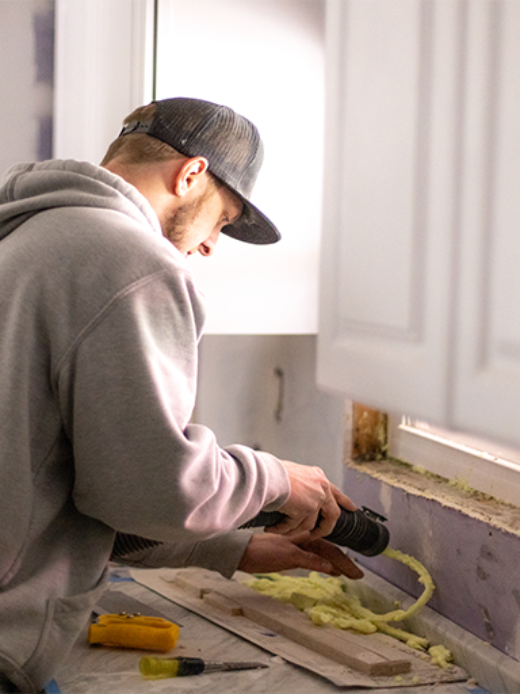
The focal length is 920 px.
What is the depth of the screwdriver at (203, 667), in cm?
137.9
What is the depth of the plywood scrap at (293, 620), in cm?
156.0
